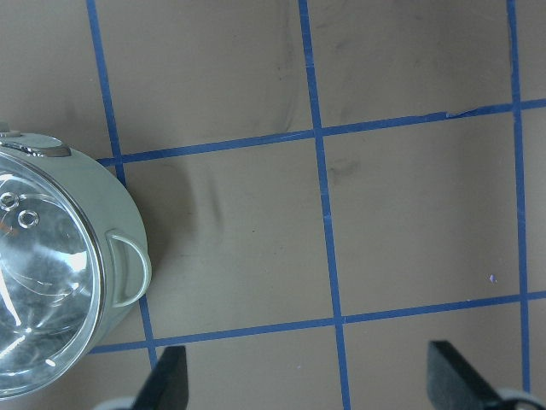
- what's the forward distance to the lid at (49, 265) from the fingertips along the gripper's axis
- Roughly 28.2 centimetres.
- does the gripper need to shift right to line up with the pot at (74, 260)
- Nope.
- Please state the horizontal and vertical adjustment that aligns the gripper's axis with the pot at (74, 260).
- Left 23.9 centimetres; down 3.1 centimetres.
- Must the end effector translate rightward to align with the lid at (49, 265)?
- Nope.
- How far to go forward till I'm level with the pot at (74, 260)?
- Roughly 28.4 centimetres.
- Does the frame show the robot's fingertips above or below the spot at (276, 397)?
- Above.
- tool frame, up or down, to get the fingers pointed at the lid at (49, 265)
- Down.
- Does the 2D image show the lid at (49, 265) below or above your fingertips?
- Above.
